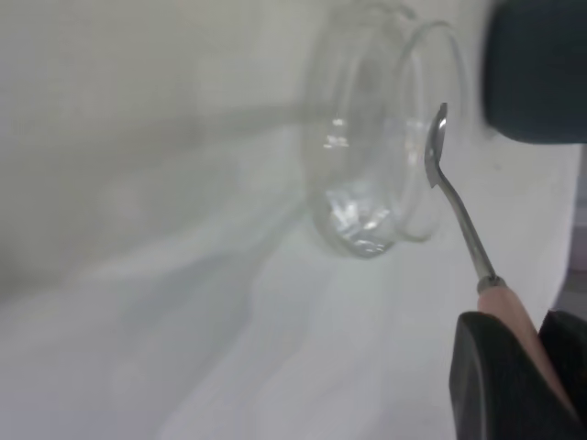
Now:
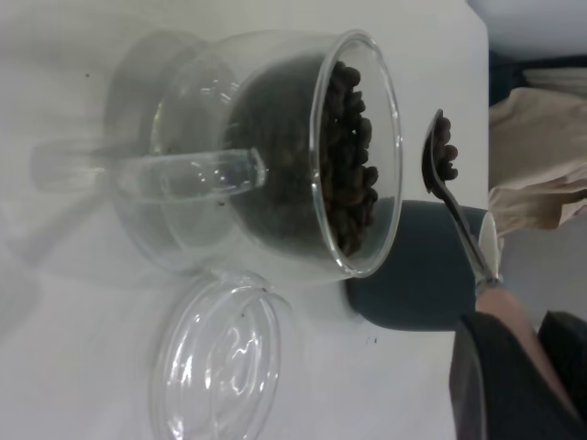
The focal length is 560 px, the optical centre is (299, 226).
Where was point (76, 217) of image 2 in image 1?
out of view
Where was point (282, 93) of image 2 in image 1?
out of view
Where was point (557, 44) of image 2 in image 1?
out of view
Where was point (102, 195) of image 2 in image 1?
out of view
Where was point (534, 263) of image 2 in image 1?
out of view
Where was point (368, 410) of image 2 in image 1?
[486, 242]
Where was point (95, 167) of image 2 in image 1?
out of view
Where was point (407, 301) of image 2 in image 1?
[568, 95]
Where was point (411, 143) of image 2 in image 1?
out of view
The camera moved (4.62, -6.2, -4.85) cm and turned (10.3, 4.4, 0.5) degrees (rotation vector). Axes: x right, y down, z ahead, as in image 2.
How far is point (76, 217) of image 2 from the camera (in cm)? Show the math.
Same point in image 1: out of view, so can't triangulate
Depth by eye: about 19.3 cm
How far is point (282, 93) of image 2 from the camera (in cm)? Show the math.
Same point in image 1: out of view, so can't triangulate
Depth by eye: about 19.7 cm
